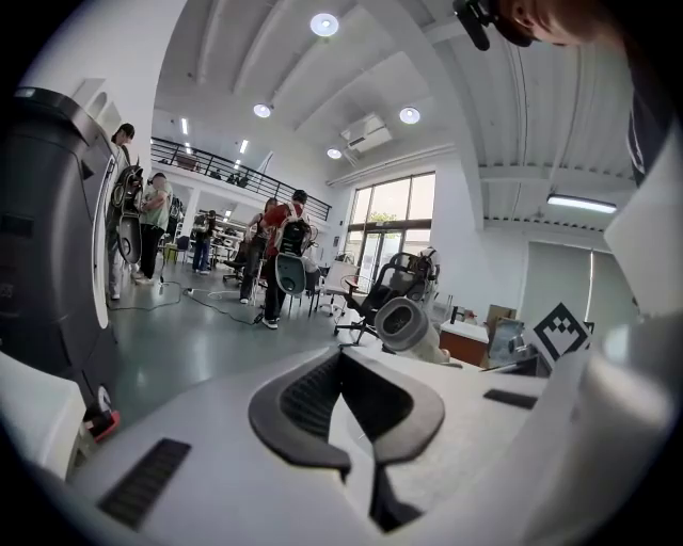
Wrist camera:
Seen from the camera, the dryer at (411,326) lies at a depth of 0.20 metres.
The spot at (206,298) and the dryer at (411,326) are 2.58 metres apart.
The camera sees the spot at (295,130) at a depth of 4.91 metres.
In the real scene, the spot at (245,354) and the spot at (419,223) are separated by 5.24 metres, point to point.
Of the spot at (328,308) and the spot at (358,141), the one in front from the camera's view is the spot at (328,308).
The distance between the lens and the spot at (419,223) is 4.60 metres.
